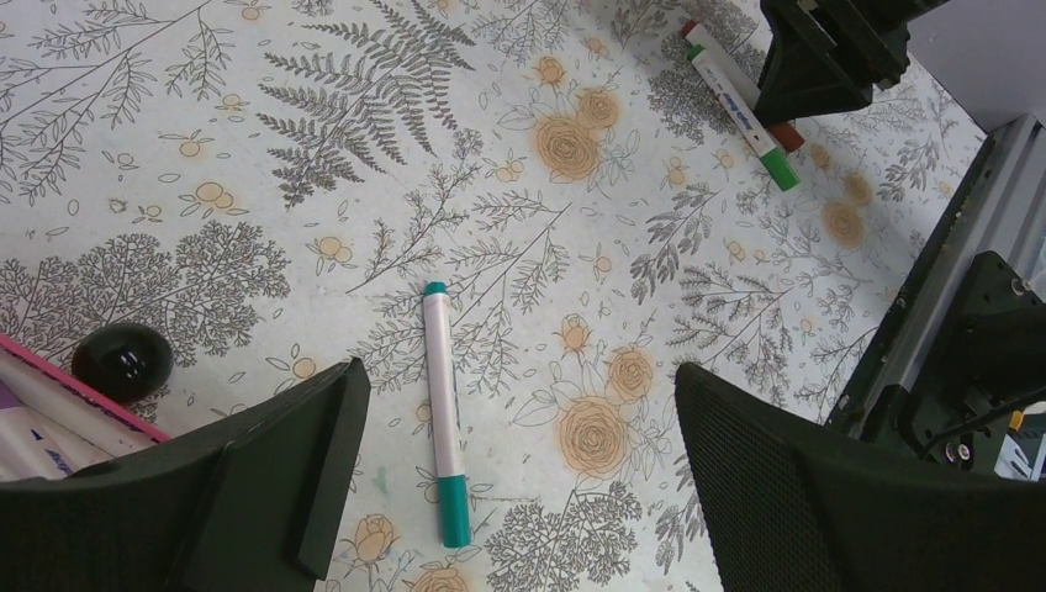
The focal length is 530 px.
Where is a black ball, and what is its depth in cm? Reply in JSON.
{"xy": [122, 358], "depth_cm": 19.1}
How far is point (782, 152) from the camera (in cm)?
38.4
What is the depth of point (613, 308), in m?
0.30
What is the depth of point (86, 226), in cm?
22.8
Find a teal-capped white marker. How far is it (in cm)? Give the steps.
Pixel: (439, 408)
Endpoints: (433, 281), (457, 548)
Apparent size = sqrt((457 - 433)^2 + (548 - 281)^2) = 268 px
True size: about 12.3 cm
Distance = focal length * true size / apparent size = 530 * 12.3 / 268 = 24.3 cm
